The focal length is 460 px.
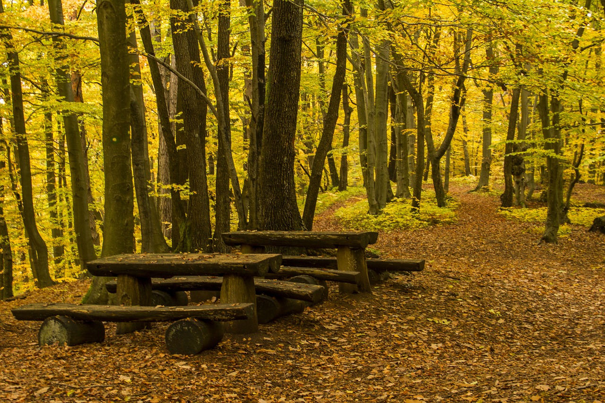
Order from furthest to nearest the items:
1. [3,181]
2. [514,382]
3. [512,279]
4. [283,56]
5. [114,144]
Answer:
[3,181]
[512,279]
[283,56]
[114,144]
[514,382]

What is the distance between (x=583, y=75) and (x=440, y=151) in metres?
5.34

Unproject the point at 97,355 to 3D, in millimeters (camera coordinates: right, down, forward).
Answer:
(-2202, 1657, 4945)

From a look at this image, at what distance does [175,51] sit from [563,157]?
1018 cm

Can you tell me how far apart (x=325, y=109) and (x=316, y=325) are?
62.4ft

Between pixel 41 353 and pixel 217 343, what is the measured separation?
6.38 ft

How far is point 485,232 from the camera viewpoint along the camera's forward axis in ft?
48.9

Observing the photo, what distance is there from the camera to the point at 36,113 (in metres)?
16.1

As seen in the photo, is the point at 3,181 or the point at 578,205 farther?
the point at 578,205

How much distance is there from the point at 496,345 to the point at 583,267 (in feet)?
21.5

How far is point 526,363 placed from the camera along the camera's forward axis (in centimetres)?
529

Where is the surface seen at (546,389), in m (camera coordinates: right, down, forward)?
(2.19, 1.69, 4.14)

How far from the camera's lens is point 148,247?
9.22 meters

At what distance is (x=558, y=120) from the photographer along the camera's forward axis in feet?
41.9

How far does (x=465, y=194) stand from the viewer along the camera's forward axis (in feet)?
79.1

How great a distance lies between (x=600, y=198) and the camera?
2186 cm

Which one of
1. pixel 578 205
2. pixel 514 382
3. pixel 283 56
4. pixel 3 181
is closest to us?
pixel 514 382

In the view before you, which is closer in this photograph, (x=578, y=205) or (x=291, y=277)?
(x=291, y=277)

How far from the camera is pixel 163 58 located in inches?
582

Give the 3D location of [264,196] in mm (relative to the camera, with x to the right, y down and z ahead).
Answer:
(-641, -81, 7871)

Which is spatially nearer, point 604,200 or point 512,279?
point 512,279

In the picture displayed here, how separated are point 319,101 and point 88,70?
15381 millimetres

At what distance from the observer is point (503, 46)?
1266 cm
